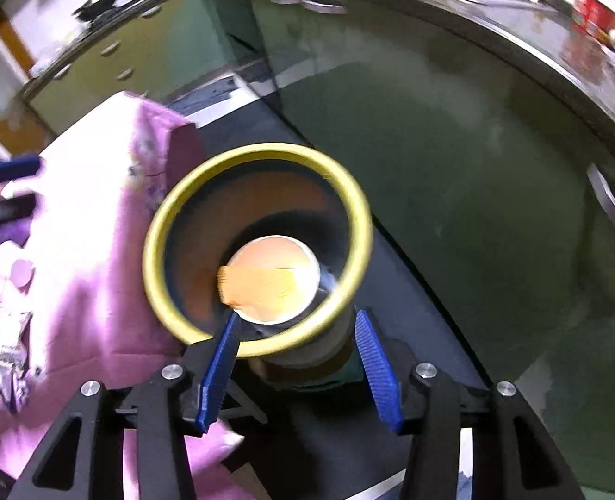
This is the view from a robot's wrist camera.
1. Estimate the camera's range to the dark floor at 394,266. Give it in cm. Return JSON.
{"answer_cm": 90.8}
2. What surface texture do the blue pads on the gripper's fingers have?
Fine parallel ridges
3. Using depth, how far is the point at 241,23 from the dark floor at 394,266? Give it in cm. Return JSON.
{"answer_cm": 115.3}
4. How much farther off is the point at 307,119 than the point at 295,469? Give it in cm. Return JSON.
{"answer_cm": 29.5}
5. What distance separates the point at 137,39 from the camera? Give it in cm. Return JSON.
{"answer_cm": 110.8}
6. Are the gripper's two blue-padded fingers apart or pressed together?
Apart
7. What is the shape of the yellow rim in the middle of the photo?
The yellow rim is round, like a ring.
